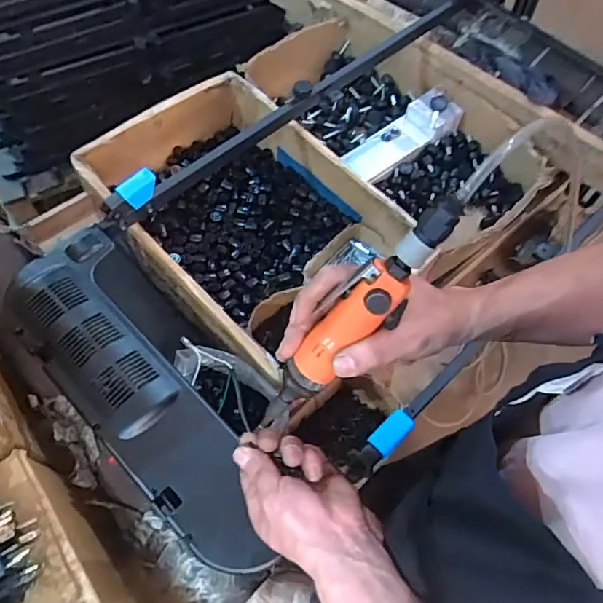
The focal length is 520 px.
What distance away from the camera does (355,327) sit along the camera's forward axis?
1.342 ft

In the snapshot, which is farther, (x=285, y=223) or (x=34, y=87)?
(x=34, y=87)

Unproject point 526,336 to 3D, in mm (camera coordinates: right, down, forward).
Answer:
(215, 34, 496)

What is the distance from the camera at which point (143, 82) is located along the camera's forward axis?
1.658m

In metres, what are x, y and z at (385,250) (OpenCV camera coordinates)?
(0.150, -0.090, 0.929)

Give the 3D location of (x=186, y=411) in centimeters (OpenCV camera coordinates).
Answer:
(-13.1, 12.5, 59.4)

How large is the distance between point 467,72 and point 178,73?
1.004 meters

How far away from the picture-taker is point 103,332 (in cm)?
63.5

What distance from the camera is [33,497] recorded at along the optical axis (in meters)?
0.544

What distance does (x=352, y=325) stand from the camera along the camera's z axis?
40.9 cm

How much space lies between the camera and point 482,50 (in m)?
1.007

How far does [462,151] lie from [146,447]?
82.5cm

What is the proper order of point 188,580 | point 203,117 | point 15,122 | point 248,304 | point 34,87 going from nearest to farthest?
1. point 188,580
2. point 248,304
3. point 203,117
4. point 34,87
5. point 15,122

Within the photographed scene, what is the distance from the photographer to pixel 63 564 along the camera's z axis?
52.0 cm

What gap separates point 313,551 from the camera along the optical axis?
42.9cm

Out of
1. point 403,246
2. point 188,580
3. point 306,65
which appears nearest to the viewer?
point 403,246

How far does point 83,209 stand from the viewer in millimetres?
997

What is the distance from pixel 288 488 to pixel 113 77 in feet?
5.065

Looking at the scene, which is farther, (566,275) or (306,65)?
(306,65)

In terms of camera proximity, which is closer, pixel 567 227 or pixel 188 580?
pixel 188 580

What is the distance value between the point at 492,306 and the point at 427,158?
65.8 cm

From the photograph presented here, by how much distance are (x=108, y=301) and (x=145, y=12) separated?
3.969 feet

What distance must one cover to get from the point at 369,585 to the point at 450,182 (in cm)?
82.2
